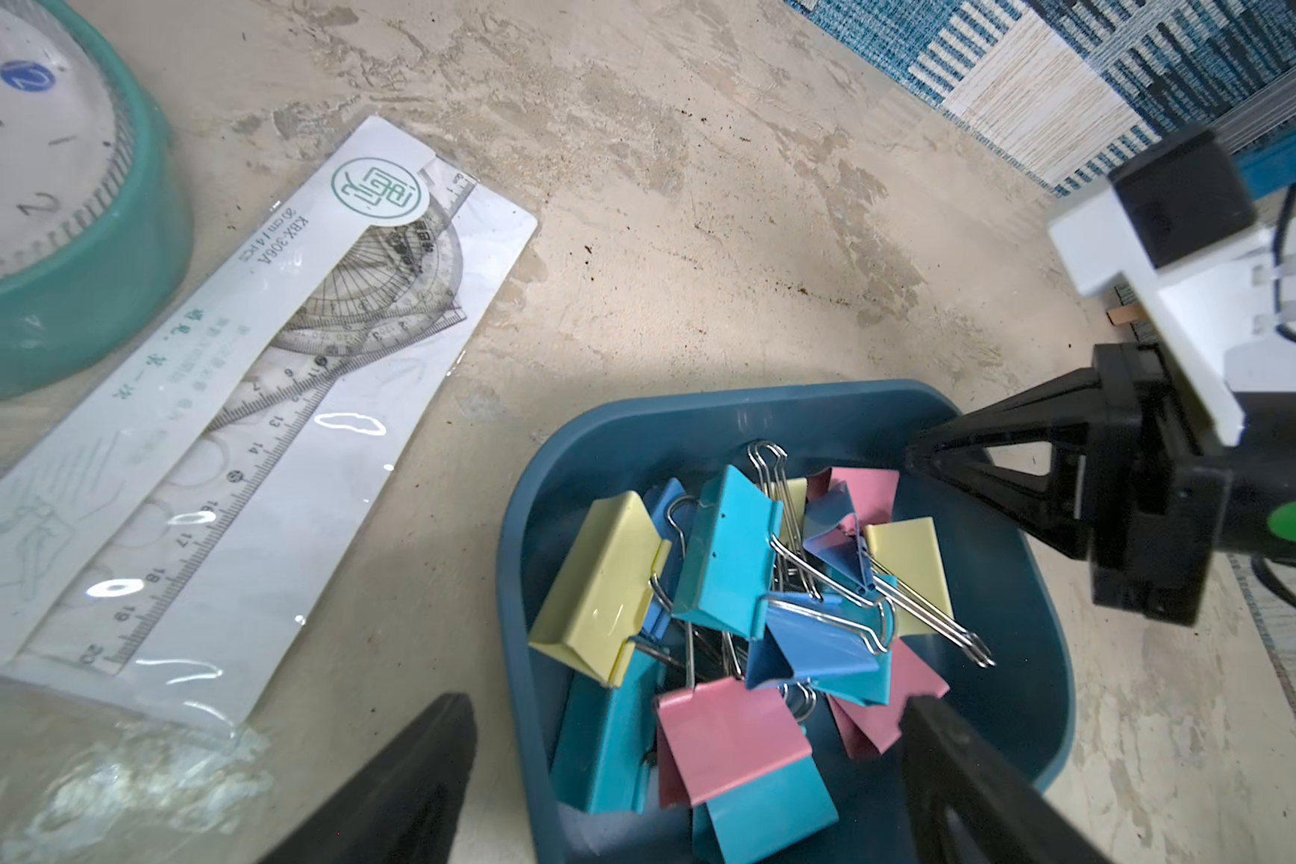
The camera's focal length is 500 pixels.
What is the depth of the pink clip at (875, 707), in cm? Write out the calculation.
Actual size: about 5.0 cm
Edges: (840, 737), (926, 664)
Size in the image = sqrt((926 - 840)^2 + (737 - 664)^2) = 113 px
Distance from the camera = focal length * actual size / size in the image = 500 * 5.0 / 113 = 22.1 cm
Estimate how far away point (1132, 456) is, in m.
0.19
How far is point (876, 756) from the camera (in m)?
0.22
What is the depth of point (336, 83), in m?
0.21
